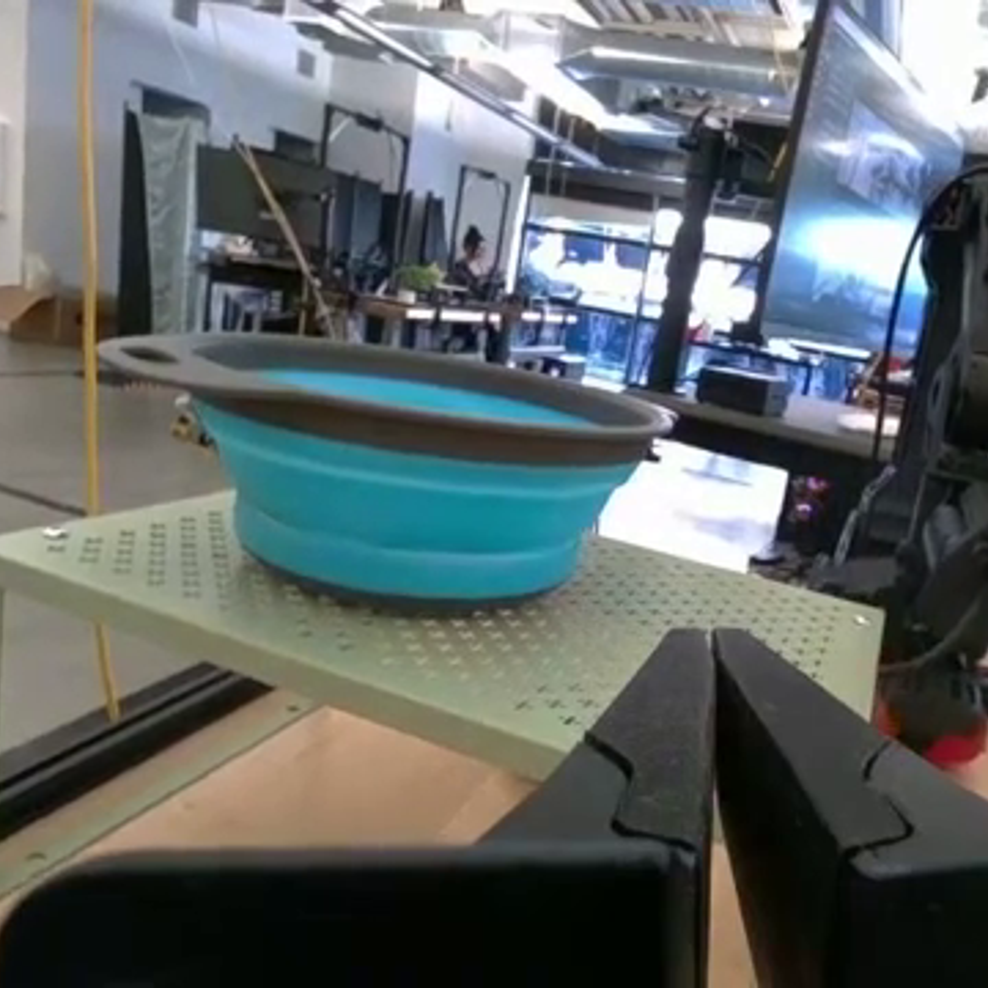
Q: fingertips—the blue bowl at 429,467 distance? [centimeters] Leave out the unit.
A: 19.4
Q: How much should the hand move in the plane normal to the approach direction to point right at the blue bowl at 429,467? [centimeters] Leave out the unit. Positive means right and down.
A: (-7.3, 3.2)
